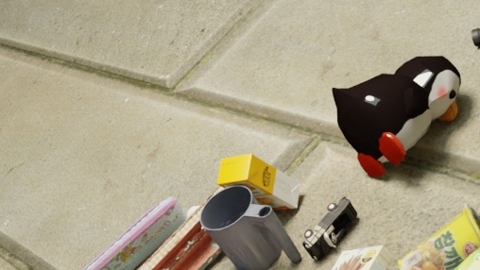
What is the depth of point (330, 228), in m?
1.177
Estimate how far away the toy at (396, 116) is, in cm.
124.0
